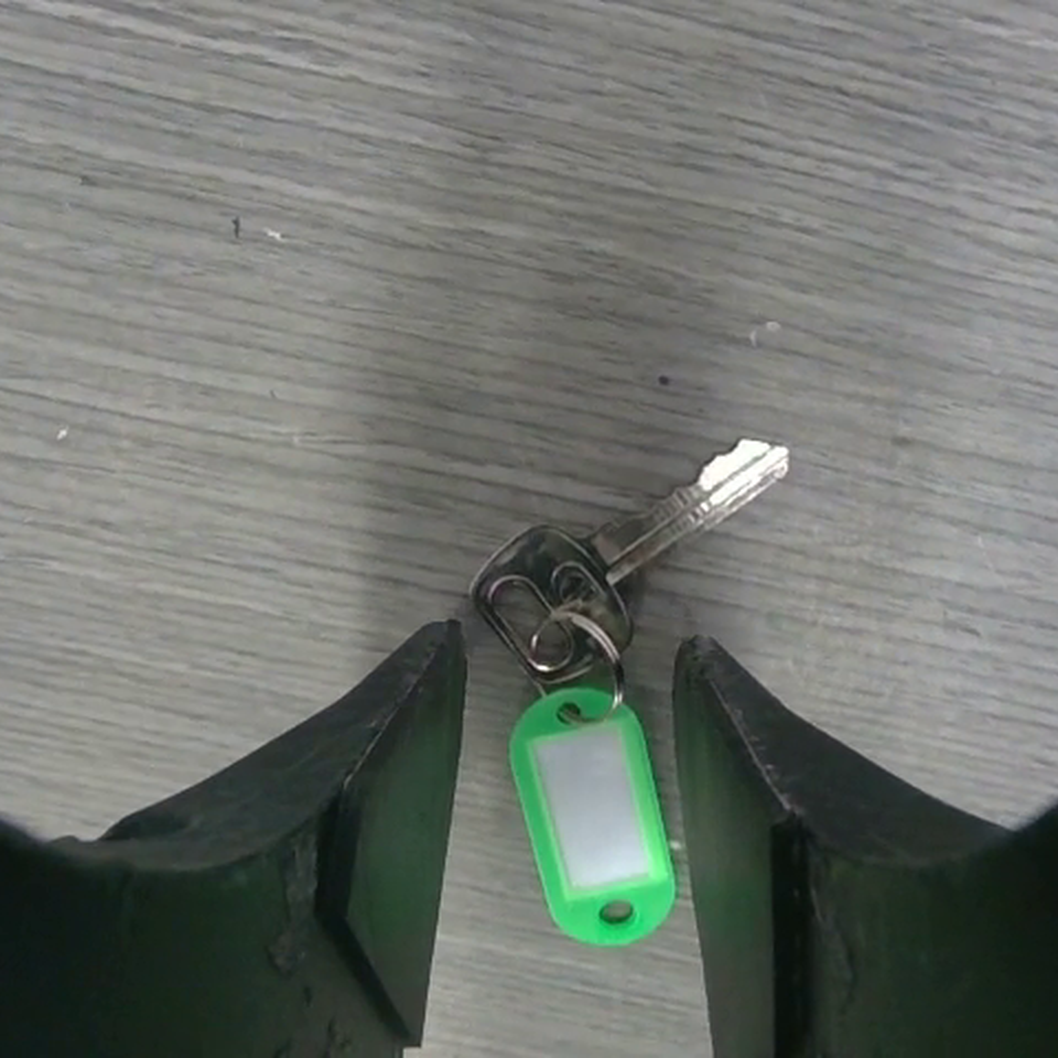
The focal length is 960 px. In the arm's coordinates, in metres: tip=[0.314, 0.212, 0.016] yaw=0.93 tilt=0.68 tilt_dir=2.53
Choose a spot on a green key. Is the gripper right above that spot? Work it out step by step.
Green key: pixel (578, 743)
Going straight down, the gripper lands at: (564, 655)
Error right in the image: about 0.002 m
Error up in the image: about -0.013 m
Image right, in the arm's axes = (cos(yaw), sin(yaw)) = (cos(0.93), sin(0.93)) = (0.598, 0.802)
Image up, in the arm's axes = (-sin(yaw), cos(yaw)) = (-0.802, 0.598)
Move = error right * image right + error up * image up = 0.002 * (0.598, 0.802) + (-0.013) * (-0.802, 0.598) = (0.012, -0.006) m
Target = tip + move = (0.314, 0.212) + (0.012, -0.006) = (0.326, 0.206) m
Length of the move = sqrt(0.012^2 + (-0.006)^2) = 0.013 m
Lined up (within 0.02 m)? 0.013 < 0.02, so yes
